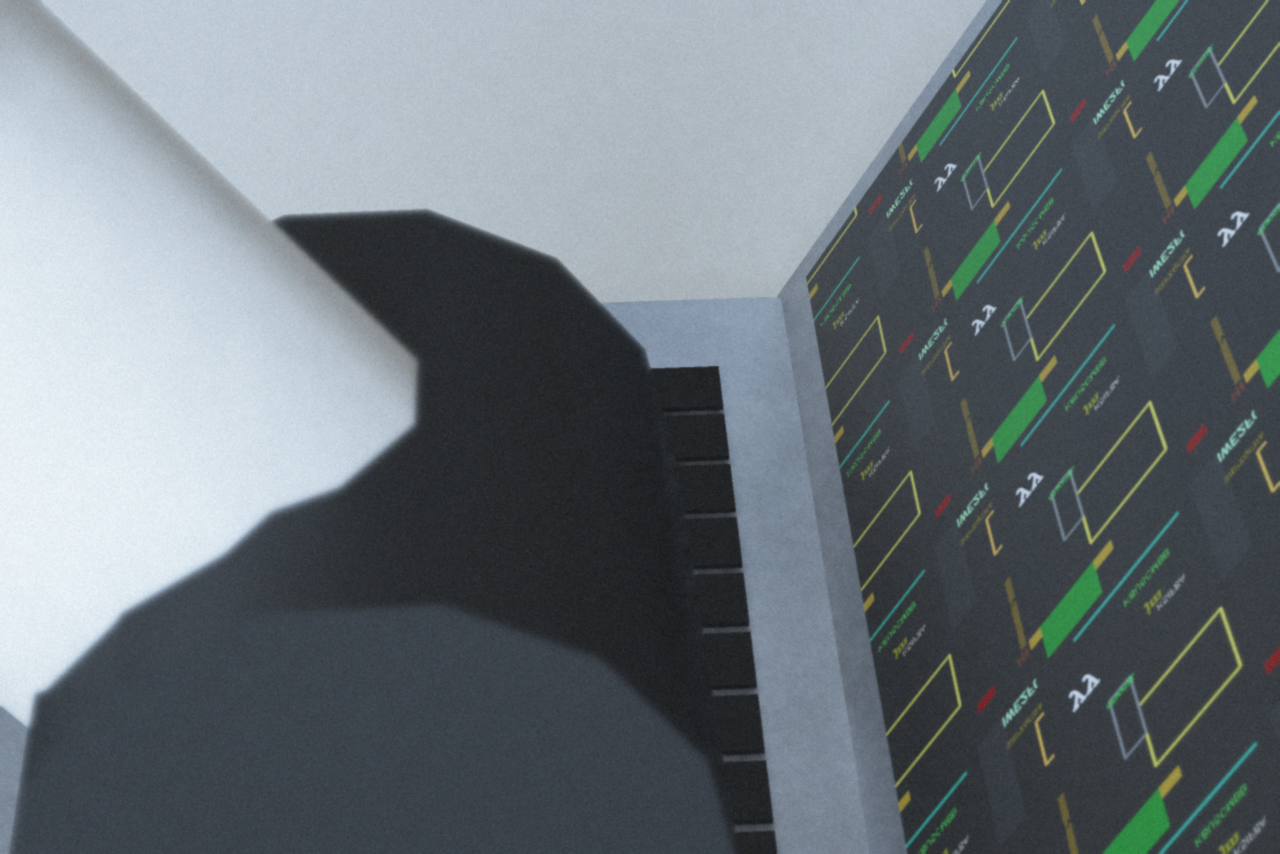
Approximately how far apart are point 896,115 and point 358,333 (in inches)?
21.09

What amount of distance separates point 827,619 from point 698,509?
0.043m

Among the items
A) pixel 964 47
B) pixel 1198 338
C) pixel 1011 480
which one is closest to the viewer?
pixel 1198 338

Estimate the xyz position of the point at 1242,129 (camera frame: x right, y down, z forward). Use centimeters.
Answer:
(9.9, -4.9, 51.1)

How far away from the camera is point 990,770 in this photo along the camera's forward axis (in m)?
0.491

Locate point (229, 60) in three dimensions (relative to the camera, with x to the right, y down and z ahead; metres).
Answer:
(-0.107, -0.095, 0.812)

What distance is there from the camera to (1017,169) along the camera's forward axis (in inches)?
23.17

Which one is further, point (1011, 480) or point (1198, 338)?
point (1011, 480)

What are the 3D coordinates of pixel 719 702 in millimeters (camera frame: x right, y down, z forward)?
(14, 49, 552)

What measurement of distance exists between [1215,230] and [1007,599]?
69 millimetres

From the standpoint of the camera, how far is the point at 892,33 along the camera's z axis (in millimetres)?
819

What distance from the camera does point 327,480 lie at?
24.4 cm

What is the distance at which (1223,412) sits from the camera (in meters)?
0.474

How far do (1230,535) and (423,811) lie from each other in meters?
0.239

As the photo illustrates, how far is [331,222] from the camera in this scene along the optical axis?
0.282 m

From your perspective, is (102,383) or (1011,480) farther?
(1011,480)

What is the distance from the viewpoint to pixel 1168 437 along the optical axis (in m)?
0.487

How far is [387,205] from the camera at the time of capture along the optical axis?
2.433 ft

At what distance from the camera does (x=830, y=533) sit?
59.3 cm

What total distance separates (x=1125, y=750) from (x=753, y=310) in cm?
23.3

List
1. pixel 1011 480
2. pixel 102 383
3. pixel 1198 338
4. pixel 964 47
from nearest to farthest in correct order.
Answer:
pixel 102 383 → pixel 1198 338 → pixel 1011 480 → pixel 964 47

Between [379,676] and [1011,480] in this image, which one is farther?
[1011,480]

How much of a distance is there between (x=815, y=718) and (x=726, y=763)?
0.069 ft
